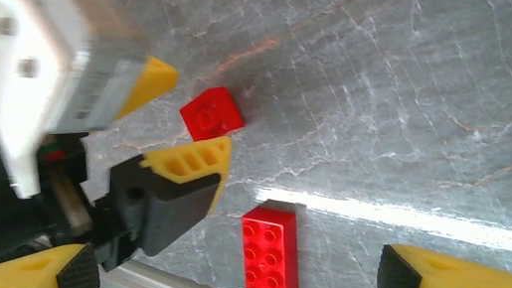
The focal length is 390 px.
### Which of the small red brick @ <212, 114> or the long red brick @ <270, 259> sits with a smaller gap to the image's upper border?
the small red brick

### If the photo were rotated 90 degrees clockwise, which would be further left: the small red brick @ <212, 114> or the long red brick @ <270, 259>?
the long red brick

